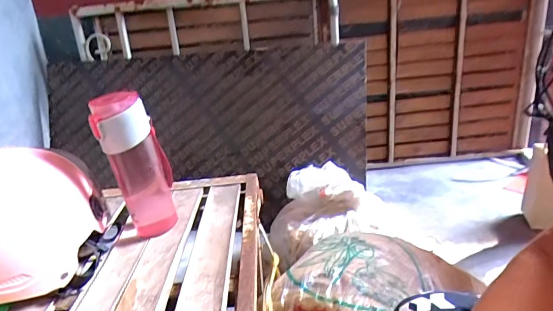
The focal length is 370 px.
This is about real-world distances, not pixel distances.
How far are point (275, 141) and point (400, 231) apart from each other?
516mm

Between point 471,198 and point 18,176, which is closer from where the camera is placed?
point 18,176

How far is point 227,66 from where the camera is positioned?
4.166ft

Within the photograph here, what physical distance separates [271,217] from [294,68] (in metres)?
0.536

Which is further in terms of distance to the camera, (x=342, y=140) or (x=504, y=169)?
(x=504, y=169)

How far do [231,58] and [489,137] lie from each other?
1519 mm

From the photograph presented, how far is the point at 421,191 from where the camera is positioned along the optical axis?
5.198 feet

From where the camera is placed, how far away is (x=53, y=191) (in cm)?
49.6

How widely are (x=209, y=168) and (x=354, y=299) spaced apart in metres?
0.906

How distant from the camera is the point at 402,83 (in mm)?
1894

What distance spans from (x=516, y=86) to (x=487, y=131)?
281 mm

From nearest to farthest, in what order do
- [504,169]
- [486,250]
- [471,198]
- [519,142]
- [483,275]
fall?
[483,275], [486,250], [471,198], [504,169], [519,142]

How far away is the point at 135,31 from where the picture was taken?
5.186 ft

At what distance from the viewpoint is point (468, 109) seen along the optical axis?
77.81 inches

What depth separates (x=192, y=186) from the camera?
2.442 ft

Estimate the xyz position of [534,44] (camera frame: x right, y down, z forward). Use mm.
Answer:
(1367, -590, 1977)

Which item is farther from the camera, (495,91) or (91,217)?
(495,91)

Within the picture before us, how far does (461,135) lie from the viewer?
2.008m

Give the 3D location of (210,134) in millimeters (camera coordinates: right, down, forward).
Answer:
(-234, -74, 1321)

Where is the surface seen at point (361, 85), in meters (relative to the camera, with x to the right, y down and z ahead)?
(0.308, -0.253, 1.346)

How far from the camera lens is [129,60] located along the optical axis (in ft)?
4.497

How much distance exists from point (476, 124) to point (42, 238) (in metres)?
2.061

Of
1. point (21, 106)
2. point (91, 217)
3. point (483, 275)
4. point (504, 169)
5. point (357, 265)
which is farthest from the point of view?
point (504, 169)
